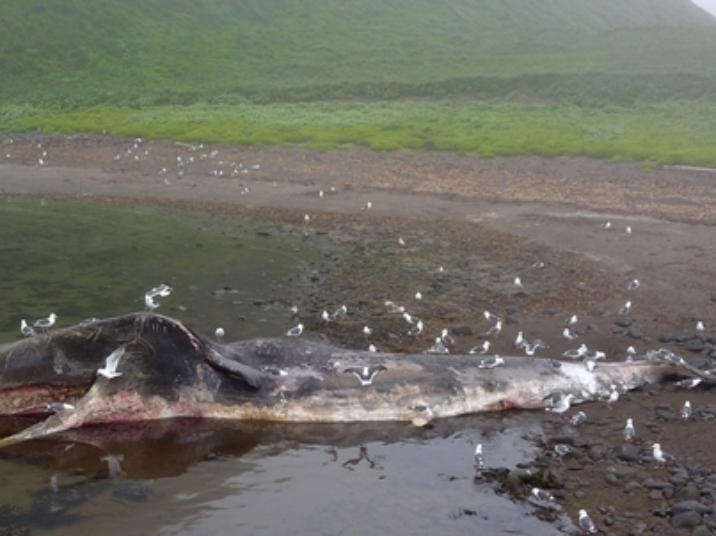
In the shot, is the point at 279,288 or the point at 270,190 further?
the point at 270,190

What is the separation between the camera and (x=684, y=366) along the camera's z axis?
42.0ft

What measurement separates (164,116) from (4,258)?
96.1ft

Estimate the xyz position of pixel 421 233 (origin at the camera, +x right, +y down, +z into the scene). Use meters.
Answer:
(1.58, -0.86, 24.29)

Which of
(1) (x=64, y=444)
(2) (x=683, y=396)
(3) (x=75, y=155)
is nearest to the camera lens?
(1) (x=64, y=444)

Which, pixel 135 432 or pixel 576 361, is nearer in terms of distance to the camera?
pixel 135 432

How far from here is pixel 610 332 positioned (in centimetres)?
1574

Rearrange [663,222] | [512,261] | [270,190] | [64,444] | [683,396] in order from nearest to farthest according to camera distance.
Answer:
[64,444] → [683,396] → [512,261] → [663,222] → [270,190]

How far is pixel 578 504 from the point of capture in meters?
9.37

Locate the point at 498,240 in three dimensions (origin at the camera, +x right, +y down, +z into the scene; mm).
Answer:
(3293, -642, 23123)

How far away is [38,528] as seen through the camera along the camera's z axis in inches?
324

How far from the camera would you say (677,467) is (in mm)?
10138

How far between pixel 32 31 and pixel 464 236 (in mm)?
60528

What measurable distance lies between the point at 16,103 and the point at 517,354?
48.3 meters

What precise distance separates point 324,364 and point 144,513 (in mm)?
3256

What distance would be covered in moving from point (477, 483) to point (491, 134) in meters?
30.6

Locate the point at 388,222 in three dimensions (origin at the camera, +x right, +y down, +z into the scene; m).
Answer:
(0.79, -1.20, 25.86)

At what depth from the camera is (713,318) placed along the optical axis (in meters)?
16.4

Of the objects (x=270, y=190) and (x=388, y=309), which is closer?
(x=388, y=309)

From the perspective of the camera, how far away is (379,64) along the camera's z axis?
70305 mm

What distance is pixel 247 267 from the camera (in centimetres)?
1992

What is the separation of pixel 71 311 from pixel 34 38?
210 feet

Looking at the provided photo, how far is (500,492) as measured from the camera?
31.2 feet
